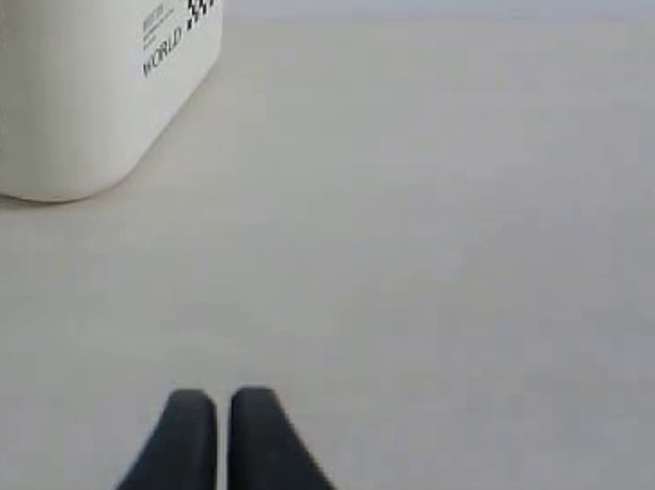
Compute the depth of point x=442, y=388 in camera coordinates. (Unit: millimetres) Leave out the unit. 371
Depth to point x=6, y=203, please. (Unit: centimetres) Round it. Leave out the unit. 45
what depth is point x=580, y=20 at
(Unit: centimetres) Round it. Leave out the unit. 68
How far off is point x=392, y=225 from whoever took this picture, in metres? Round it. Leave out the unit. 0.46
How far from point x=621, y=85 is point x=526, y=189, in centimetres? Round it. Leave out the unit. 15
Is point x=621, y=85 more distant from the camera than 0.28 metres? yep
